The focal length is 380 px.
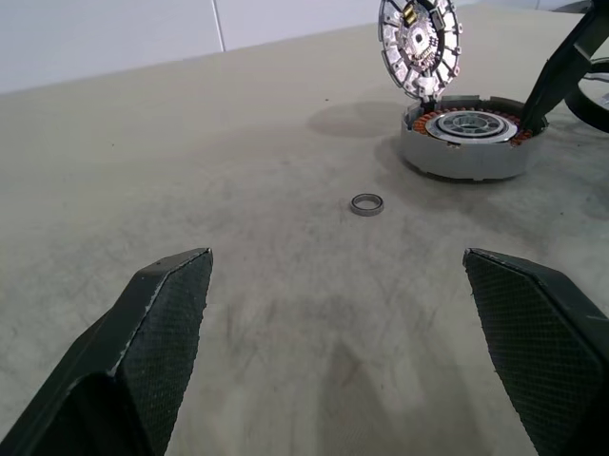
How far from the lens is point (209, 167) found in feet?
0.924

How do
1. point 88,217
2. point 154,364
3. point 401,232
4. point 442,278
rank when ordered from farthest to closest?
1. point 88,217
2. point 401,232
3. point 442,278
4. point 154,364

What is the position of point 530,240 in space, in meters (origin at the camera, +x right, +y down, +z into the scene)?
(0.112, 0.004, 0.183)

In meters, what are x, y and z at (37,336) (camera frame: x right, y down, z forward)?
(-0.120, 0.048, 0.167)

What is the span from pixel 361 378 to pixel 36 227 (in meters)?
0.231

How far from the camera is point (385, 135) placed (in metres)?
0.295

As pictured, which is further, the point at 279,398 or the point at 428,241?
the point at 428,241

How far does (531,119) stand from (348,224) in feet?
0.423

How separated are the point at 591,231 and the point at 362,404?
0.490 ft

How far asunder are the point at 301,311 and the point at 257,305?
2.0cm

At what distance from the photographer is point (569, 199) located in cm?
20.8

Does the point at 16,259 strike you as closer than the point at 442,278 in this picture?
No

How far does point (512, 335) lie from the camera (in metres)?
0.080

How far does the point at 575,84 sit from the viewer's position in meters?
0.209

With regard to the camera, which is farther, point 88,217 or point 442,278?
point 88,217

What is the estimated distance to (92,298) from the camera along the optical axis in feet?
0.599

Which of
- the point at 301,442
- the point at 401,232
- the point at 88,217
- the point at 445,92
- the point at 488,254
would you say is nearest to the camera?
the point at 488,254

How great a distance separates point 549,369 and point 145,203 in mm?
241

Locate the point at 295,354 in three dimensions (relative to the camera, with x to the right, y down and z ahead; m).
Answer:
(-0.003, 0.048, 0.145)

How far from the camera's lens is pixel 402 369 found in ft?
0.444

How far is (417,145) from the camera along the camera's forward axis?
0.784 feet

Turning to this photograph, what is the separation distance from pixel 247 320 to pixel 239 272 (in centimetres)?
3.2

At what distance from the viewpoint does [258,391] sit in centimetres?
13.4
